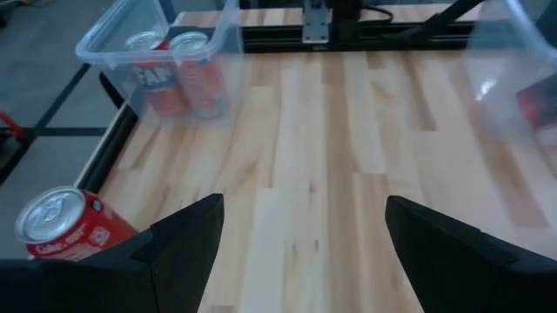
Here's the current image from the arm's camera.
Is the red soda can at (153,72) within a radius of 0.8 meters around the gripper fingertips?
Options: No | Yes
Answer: Yes
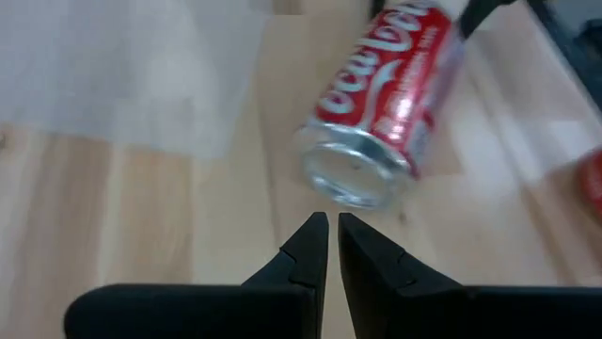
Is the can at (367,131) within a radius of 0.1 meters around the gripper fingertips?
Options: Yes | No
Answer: Yes
